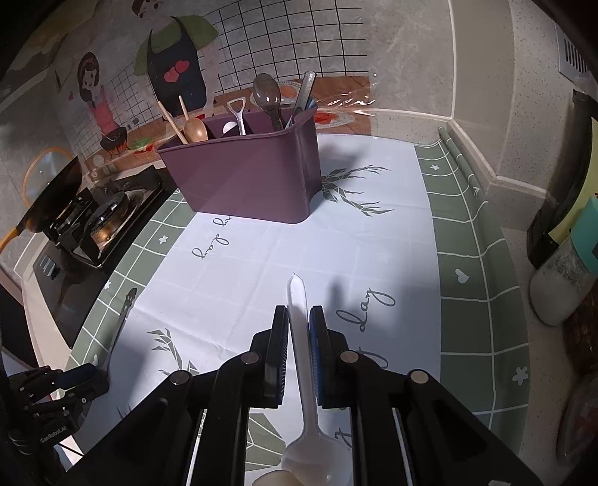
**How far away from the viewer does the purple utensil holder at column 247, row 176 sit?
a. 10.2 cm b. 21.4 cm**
b. 21.4 cm

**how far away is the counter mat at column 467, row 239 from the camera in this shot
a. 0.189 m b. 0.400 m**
a. 0.189 m

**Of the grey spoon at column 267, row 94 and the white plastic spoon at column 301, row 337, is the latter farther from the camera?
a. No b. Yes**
a. No

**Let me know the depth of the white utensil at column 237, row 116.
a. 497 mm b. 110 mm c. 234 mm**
c. 234 mm

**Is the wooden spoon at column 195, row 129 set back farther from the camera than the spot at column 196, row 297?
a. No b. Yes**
b. Yes

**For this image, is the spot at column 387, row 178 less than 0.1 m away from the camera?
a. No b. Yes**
a. No

